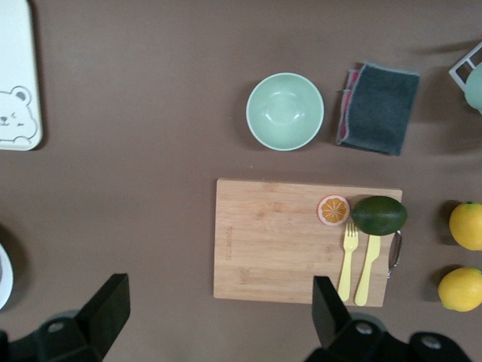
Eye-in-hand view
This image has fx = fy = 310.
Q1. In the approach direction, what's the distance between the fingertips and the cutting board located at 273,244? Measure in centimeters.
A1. 40.8 cm in the pointing direction.

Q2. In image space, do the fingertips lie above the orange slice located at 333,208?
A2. No.

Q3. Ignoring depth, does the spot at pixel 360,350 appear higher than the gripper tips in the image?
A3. No.

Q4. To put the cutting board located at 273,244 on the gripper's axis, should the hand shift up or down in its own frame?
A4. The gripper should go down.

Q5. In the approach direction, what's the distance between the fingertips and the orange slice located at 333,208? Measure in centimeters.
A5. 39.2 cm in the pointing direction.

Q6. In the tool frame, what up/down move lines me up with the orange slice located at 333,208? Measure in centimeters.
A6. It's 5.5 cm down in the gripper's frame.

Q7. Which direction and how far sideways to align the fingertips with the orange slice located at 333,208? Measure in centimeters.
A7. It's 17.4 cm to the right.

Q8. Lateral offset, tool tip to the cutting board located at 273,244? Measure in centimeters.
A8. My estimate is 6.9 cm to the right.

